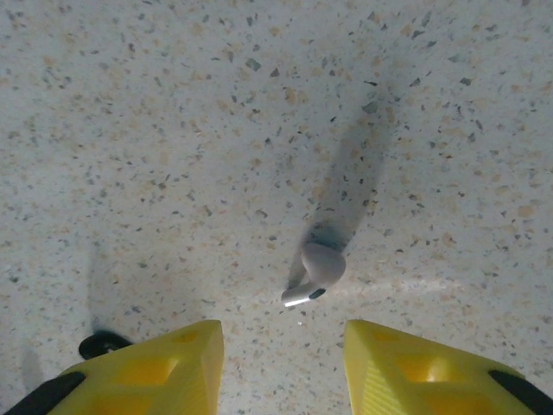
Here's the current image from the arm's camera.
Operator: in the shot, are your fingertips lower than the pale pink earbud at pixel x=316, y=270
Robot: yes
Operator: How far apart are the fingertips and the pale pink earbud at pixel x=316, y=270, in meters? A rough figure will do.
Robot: 0.03
